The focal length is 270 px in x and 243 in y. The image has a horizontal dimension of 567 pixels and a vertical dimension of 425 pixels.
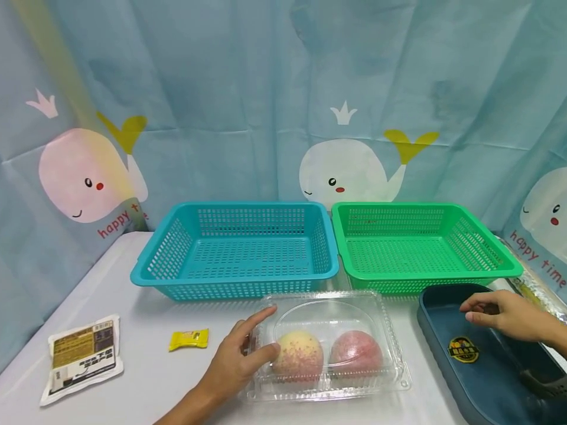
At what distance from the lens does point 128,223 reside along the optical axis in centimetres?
75.9

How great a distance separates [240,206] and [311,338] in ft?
1.221

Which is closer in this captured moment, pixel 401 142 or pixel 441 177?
pixel 401 142

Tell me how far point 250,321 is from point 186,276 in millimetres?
262

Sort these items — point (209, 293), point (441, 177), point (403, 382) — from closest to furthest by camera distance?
point (403, 382)
point (209, 293)
point (441, 177)

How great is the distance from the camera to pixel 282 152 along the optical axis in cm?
60.2

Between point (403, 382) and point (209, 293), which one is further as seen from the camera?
point (209, 293)

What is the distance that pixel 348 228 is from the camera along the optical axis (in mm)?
701

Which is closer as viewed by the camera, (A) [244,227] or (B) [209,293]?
(B) [209,293]

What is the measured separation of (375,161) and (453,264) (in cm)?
33.2

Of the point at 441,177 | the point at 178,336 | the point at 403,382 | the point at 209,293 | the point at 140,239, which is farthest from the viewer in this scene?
the point at 140,239

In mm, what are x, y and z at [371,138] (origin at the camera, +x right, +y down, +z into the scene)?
(189, -178, 571)

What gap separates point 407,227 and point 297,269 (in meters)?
0.333

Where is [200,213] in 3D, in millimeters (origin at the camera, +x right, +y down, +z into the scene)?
(-193, 3, 681)

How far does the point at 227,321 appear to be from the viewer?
0.524 metres

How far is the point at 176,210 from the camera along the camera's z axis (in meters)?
0.638

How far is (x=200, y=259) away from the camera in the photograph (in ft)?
2.144

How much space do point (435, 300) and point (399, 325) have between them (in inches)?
6.71

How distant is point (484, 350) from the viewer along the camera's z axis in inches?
17.43

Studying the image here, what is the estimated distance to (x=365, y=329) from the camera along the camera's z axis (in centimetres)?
47.9

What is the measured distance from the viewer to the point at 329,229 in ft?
1.889

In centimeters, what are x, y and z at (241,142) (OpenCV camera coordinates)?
(-8.8, -16.6, 60.2)

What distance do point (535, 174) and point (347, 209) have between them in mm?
468
